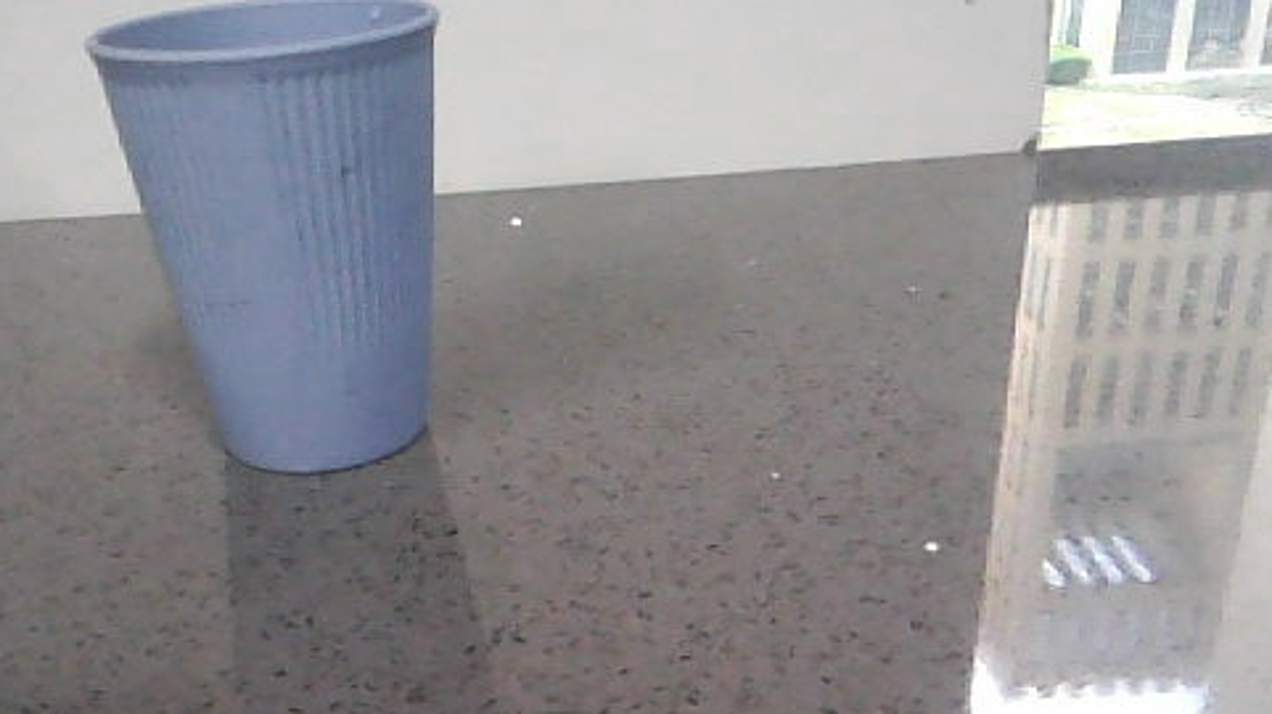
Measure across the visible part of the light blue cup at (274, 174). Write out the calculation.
True size ≈ 12.9 cm
Opposite edges: (260, 1), (299, 472)
Size in pixels = √((299 - 260)² + (472 - 1)²) = 473 px
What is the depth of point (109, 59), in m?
0.29
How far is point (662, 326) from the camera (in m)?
0.42
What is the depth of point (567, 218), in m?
0.53
